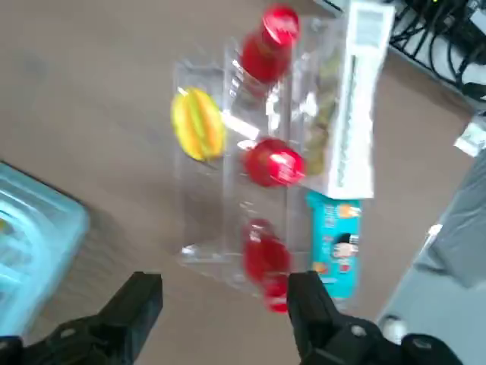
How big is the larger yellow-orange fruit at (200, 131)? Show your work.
True span: about 10.4 cm
Edges: (186, 88), (210, 159)
Span in pixels = sqrt((210 - 186)^2 + (159 - 88)^2) = 75 px
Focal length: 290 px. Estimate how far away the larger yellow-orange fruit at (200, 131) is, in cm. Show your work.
Depth = focal length * true span / span in pixels = 290 * 10.4 / 75 = 40.2 cm
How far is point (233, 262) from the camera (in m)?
0.495
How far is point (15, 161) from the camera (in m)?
0.447
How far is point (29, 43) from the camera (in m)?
0.432
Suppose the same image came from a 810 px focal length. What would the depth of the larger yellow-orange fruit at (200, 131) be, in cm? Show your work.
Depth = focal length * true span / span in pixels = 810 * 10.4 / 75 = 112.3 cm
